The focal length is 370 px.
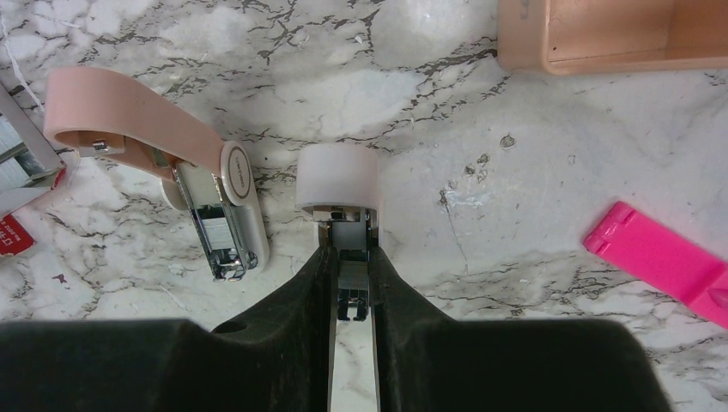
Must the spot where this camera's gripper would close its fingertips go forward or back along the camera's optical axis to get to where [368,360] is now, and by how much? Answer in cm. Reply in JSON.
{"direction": "forward", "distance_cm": 5.0}

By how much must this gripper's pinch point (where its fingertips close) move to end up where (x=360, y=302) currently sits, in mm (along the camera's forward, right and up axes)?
(10, 3, -21)

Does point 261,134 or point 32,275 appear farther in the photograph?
point 32,275

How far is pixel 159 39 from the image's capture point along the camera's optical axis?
144 millimetres

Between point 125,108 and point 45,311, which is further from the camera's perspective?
point 45,311

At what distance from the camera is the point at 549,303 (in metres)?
0.18

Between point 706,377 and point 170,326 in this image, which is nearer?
point 170,326

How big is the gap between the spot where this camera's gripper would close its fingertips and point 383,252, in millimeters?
18

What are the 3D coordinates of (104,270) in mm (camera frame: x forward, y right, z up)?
(184, -131, -31)

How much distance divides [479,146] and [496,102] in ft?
0.06

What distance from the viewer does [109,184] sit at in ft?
0.55

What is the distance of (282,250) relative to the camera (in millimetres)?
176

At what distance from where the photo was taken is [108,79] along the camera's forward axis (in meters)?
0.09

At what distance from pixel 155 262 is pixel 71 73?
0.12m

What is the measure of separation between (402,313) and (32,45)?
0.18 m

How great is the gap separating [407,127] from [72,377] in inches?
5.41

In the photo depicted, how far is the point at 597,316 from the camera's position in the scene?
184mm

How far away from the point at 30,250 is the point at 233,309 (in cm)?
10.3

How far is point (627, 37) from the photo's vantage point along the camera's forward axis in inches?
5.35

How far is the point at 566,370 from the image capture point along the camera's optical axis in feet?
0.10

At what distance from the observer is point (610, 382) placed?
0.03 meters

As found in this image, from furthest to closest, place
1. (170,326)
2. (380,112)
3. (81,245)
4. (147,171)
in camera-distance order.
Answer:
(81,245) → (380,112) → (147,171) → (170,326)

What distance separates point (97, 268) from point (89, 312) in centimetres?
3.0

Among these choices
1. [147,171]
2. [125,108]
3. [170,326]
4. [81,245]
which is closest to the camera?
[170,326]

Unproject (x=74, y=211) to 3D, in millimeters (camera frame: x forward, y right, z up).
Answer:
(172, -137, -2)

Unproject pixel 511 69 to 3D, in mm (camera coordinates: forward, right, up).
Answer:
(136, 53, 51)

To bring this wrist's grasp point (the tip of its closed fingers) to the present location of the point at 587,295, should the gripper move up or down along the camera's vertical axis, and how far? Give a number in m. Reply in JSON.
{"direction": "down", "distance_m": 0.024}
